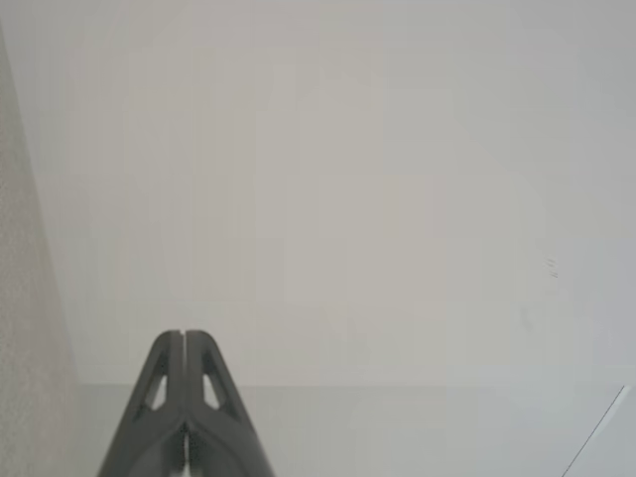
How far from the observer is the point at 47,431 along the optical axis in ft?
1.121

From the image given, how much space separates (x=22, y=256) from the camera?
1.007ft

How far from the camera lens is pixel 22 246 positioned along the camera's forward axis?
30.9 cm

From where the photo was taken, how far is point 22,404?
0.952 feet

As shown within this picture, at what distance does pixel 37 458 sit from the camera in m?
0.317

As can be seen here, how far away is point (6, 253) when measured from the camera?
27.5 centimetres
